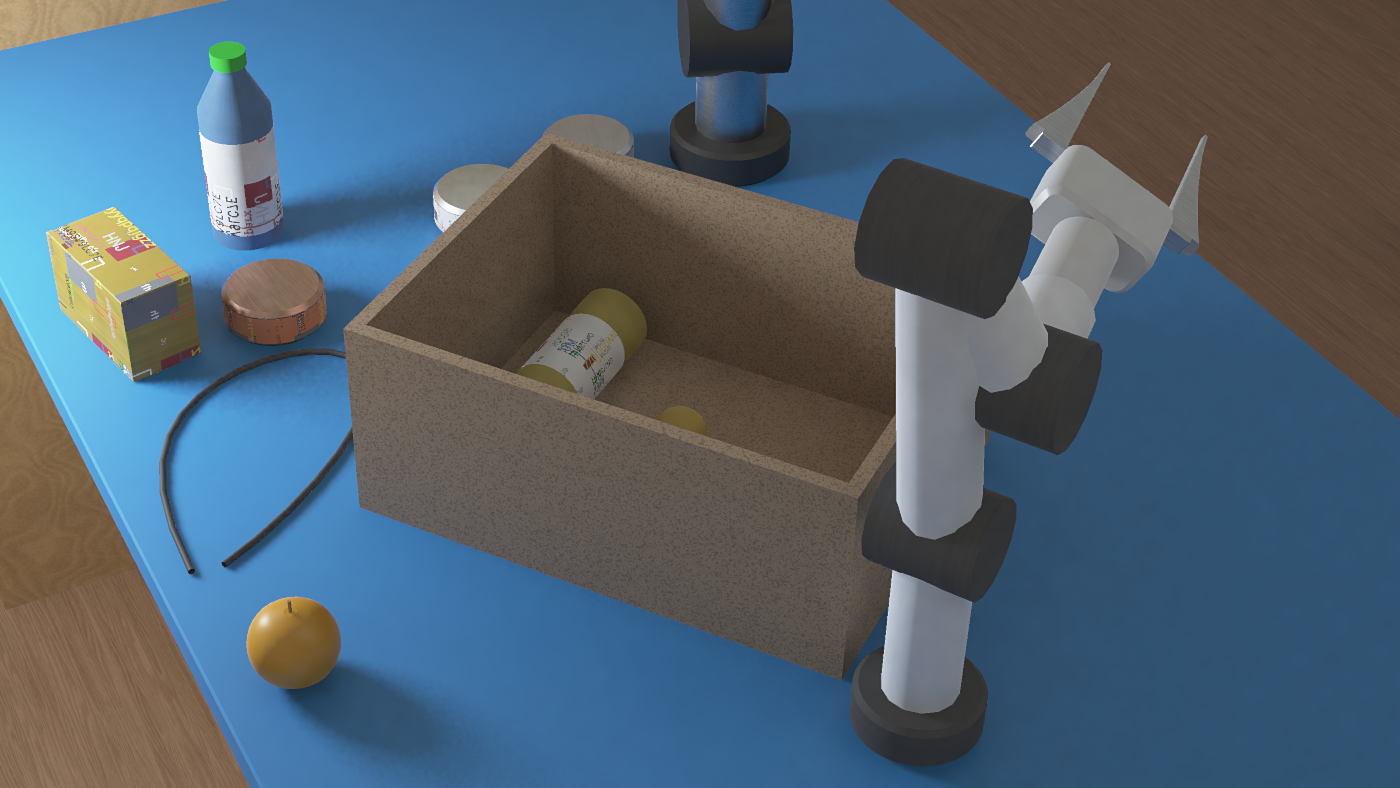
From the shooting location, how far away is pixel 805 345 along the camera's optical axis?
1.823 meters

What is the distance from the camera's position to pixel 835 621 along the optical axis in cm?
156.4

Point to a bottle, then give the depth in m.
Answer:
[239, 154], 1.928 m

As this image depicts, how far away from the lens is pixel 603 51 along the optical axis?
7.471 feet

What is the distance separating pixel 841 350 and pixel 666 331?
160mm

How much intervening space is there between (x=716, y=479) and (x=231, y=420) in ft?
1.540

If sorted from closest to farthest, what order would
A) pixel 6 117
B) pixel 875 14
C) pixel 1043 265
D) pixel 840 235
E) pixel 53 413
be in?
pixel 1043 265, pixel 840 235, pixel 6 117, pixel 875 14, pixel 53 413

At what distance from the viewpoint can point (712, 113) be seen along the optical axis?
6.788 feet

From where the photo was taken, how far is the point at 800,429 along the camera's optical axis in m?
1.808

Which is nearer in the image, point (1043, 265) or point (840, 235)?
point (1043, 265)

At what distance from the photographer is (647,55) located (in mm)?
2273

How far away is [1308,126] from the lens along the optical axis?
3.575 metres

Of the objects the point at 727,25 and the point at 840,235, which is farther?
the point at 727,25

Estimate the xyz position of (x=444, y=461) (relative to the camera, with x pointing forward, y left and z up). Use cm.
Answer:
(165.3, 18.7, -4.9)

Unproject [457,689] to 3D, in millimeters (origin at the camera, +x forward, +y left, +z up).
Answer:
(1579, 169, -206)

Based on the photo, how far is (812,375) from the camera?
1837 mm

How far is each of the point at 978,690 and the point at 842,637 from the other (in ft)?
0.331

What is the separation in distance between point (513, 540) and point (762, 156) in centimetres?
55.5
